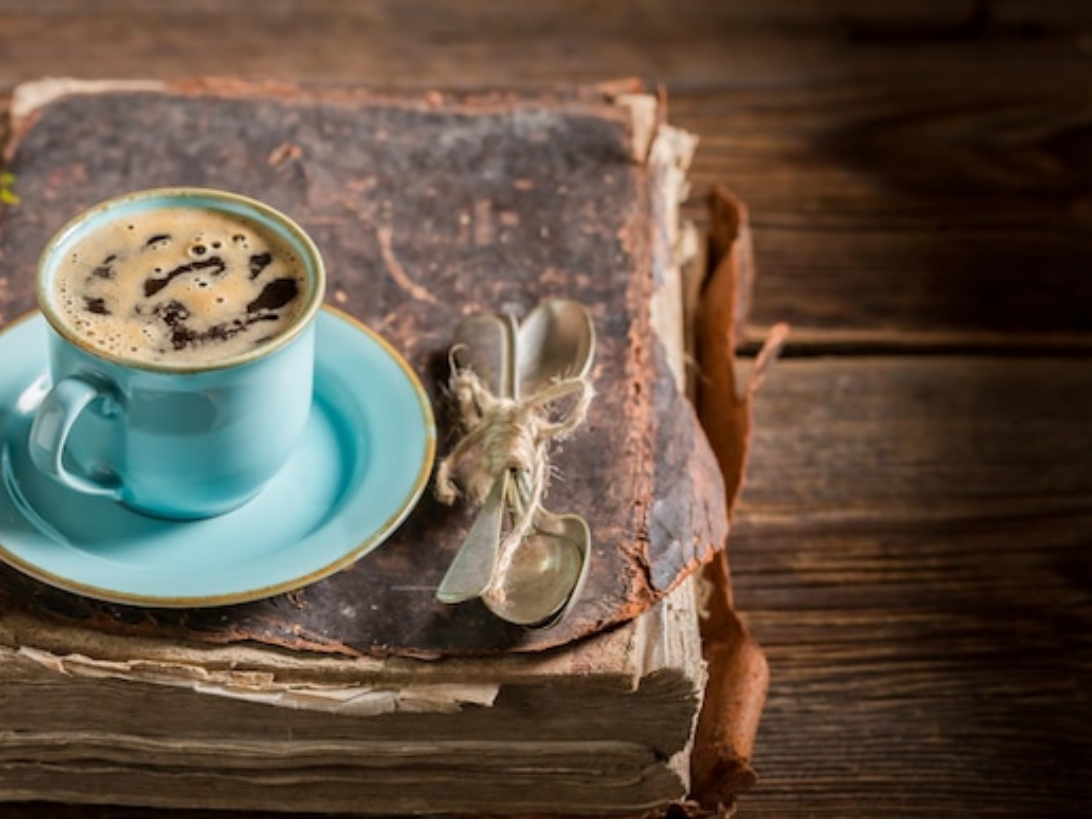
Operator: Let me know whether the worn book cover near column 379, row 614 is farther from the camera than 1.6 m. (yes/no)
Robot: no
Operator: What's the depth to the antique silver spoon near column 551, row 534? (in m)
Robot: About 0.674 m from the camera.
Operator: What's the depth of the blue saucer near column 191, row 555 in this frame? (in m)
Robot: It's about 0.663 m away.
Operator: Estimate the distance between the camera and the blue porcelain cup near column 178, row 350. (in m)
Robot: I'd say 0.648 m.
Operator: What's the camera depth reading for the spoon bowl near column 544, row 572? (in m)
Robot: The camera is 0.667 m from the spoon bowl near column 544, row 572.
